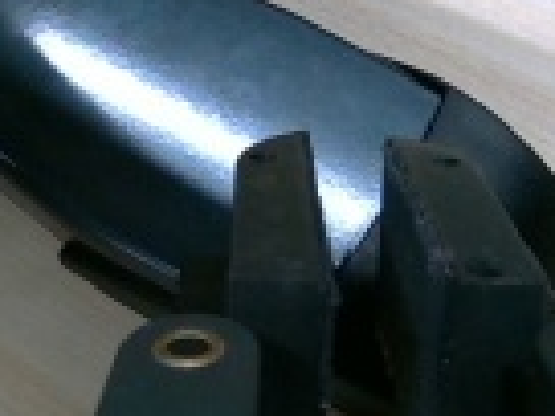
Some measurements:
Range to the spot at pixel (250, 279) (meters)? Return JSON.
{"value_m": 0.072}
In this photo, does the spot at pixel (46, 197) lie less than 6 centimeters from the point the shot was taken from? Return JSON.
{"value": false}
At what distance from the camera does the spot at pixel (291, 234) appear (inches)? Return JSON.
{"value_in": 3.1}
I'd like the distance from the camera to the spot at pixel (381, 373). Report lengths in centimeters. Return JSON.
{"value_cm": 9.5}
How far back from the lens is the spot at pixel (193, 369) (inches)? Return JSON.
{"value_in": 2.6}
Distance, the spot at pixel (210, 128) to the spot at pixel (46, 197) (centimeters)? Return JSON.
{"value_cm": 2.4}
